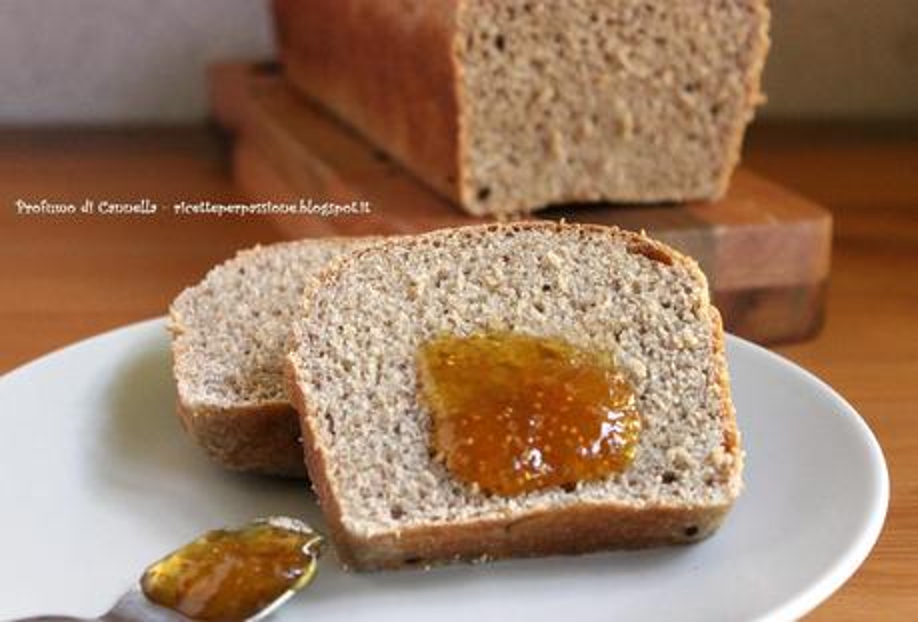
How wide is the sliced rye bread at pixel [537, 303] where the fingers would close on it? In inches, please.
Answer:
4.1in
How wide is the orange jam at pixel [527, 411] where the fingers would close on it? In inches, please.
Answer:
2.0in
